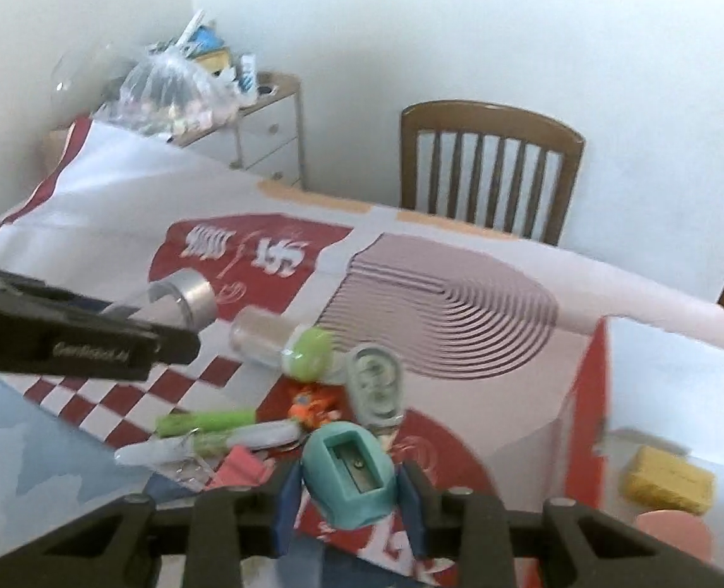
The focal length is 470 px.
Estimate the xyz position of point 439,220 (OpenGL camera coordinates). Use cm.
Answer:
(10.1, 9.8, -61.2)

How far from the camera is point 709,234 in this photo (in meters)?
1.008

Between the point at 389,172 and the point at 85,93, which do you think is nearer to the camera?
the point at 85,93

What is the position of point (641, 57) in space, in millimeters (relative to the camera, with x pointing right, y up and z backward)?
(646, 579, -861)

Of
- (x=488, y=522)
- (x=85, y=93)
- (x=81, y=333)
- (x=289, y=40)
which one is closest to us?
(x=488, y=522)

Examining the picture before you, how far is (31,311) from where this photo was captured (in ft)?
0.394

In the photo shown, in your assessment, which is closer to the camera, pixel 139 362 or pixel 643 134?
pixel 139 362

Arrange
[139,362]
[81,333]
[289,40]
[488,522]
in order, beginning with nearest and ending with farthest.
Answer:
1. [488,522]
2. [81,333]
3. [139,362]
4. [289,40]

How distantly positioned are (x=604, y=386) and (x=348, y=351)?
0.745ft

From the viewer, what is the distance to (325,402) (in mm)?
352

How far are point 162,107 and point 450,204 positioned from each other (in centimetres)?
75.7

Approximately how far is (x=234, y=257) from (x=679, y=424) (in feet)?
1.586

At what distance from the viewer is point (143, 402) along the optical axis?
1.185 feet

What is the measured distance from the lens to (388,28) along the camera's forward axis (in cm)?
106.1

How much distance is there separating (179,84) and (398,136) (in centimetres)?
59.0

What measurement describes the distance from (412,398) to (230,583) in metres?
0.321

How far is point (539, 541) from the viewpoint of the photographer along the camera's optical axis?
0.261 feet

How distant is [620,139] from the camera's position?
3.266 ft

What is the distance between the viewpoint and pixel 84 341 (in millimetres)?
133

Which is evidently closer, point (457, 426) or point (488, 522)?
point (488, 522)

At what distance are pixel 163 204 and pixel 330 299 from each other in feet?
1.173

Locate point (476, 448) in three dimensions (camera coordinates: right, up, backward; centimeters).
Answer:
(8.6, -11.3, -33.1)

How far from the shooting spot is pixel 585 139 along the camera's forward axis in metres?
1.036
